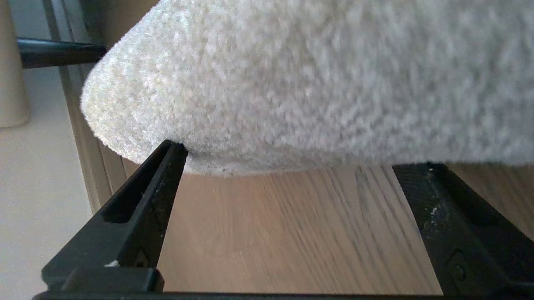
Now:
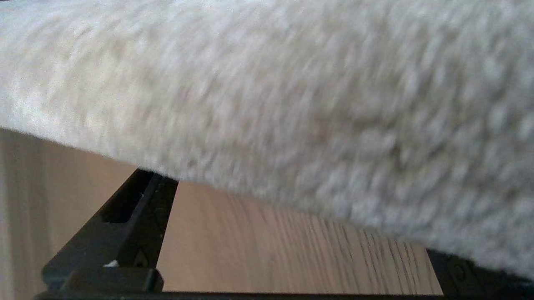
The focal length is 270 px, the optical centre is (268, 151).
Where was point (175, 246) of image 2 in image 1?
[251, 197]
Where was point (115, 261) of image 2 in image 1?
on the gripper
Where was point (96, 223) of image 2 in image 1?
on the gripper
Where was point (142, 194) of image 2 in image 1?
on the gripper
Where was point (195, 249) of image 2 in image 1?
[272, 191]
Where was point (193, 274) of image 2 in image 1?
[275, 222]
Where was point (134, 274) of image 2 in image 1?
on the gripper
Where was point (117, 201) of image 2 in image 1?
on the gripper
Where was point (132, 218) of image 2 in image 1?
on the gripper
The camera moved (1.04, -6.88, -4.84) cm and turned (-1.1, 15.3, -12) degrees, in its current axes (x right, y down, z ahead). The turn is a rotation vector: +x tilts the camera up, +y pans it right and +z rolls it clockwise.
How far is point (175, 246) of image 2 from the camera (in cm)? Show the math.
Same point in image 1: (251, 197)
Lens distortion: small
With the camera's turn undone = (251, 197) rotated by (1.1, -15.3, 12) degrees = (167, 182)
Shift in y = 182 - 246 = -64 px
Pixels from centre = 182 - 151 = 31 px
Depth = (focal length * move down - pixels from centre * move ahead) / shift = (270 * (-6.88) - 31 * (-4.84)) / (-64) = (-1857.6 - (-150.04)) / (-64) = -1707.56 / (-64) = 26.7 cm
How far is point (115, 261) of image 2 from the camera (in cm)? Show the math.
Same point in image 1: it moves with the camera, so can't triangulate
Depth by eye: about 5.8 cm
